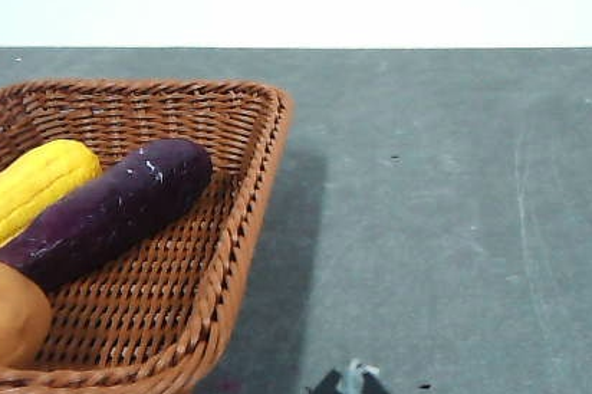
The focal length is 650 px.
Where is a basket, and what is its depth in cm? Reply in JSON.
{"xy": [141, 328], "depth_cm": 31.0}
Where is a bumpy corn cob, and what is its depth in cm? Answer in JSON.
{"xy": [2, 209], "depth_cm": 31.9}
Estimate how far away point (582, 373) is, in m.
0.30
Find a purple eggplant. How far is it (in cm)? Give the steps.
Position in the image: (145, 191)
Opposite edges: (85, 184), (127, 247)
Apparent size = √((127 − 85)² + (247 − 184)²) = 76 px
Physical size ≈ 3.8 cm
Distance = focal length × physical size / apparent size = 650 × 3.8 / 76 = 32.5 cm
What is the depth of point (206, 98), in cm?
42.5
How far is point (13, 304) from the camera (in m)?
0.24
